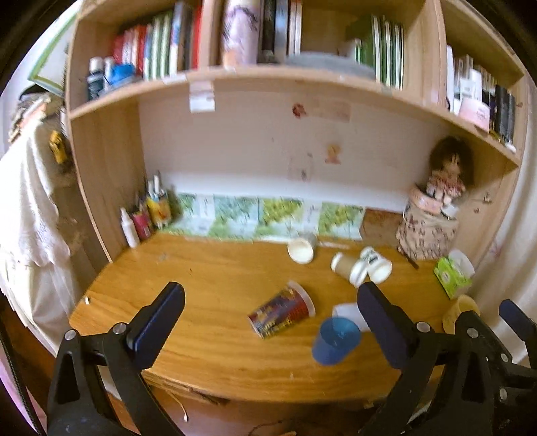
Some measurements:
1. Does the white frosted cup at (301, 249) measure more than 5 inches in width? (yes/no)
No
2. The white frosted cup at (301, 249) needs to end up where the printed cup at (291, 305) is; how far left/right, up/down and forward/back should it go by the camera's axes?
Left 1.7 inches; down 3.2 inches; back 7.5 inches
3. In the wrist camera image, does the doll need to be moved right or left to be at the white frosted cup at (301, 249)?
Left
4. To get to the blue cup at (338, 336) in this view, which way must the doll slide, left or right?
Left
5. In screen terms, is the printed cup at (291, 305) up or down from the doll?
Down
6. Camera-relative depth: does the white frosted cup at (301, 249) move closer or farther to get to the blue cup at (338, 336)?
Closer
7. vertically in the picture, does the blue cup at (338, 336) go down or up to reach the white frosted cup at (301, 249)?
Up
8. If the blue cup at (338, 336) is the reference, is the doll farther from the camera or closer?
Farther
